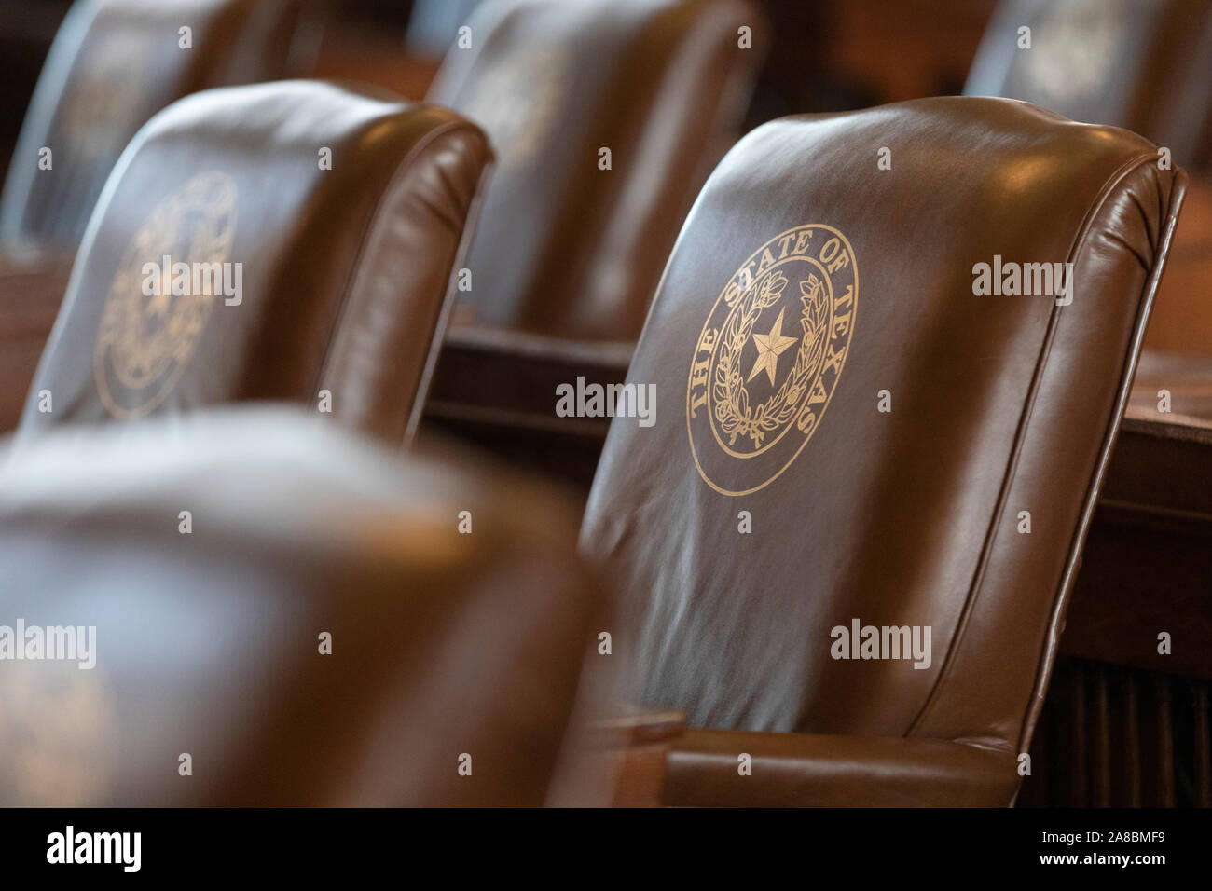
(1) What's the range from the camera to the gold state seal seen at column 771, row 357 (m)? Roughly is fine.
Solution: 1.99
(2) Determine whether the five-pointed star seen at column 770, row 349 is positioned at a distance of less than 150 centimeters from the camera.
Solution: No.
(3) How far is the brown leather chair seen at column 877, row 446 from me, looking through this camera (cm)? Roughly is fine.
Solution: 185
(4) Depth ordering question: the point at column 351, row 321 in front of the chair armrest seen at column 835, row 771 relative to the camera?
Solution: No.
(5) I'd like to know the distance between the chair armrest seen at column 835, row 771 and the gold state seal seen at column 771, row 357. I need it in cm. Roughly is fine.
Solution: 41
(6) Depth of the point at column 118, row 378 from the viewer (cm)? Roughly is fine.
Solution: 246
